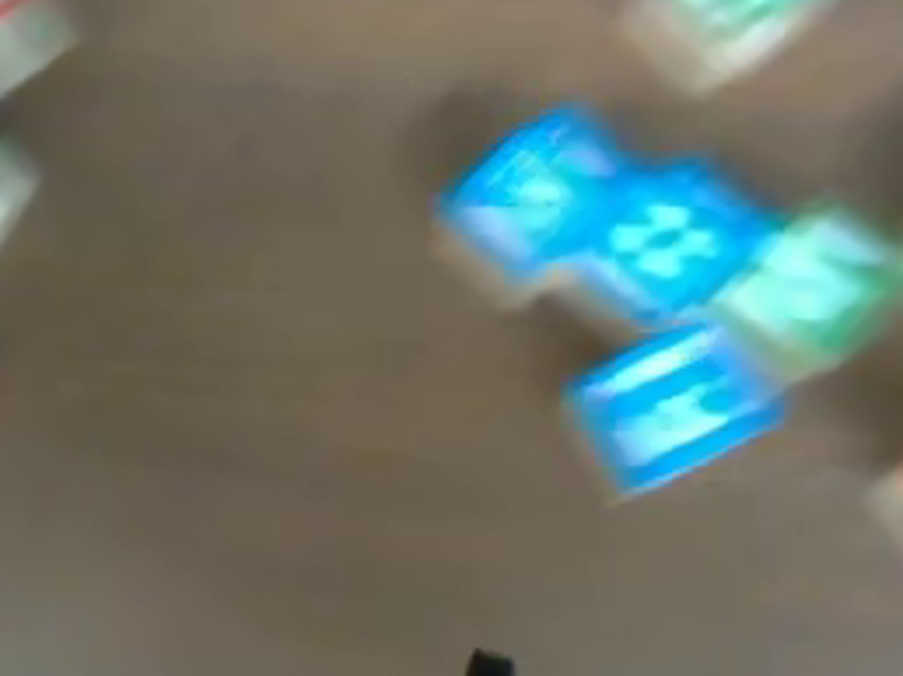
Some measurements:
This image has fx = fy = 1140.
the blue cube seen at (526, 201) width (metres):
0.043
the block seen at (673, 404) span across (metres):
0.042
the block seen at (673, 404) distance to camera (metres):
0.267
